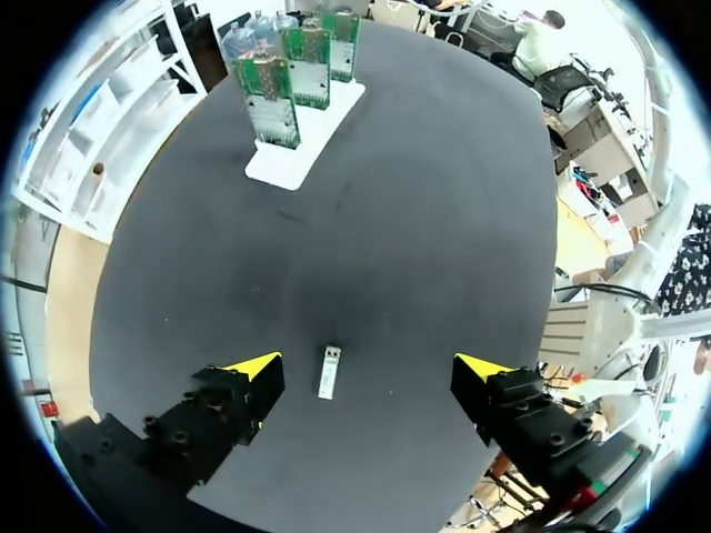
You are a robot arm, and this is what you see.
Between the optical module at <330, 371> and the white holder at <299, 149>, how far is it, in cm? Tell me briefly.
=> Close to 24 cm.
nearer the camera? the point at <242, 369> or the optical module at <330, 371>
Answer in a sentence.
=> The point at <242, 369> is closest.
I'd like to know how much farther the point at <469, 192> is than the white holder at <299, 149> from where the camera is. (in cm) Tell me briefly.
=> 5 cm more distance.
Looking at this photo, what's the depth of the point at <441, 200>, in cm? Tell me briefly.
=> Somewhere near 27 cm.
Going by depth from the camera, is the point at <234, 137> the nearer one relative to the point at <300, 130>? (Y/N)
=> N
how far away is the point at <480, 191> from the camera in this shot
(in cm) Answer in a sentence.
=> The point at <480, 191> sits about 28 cm away.
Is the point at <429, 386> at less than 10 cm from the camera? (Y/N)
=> N
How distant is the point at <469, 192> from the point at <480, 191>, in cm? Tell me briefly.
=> Around 2 cm, point to point.
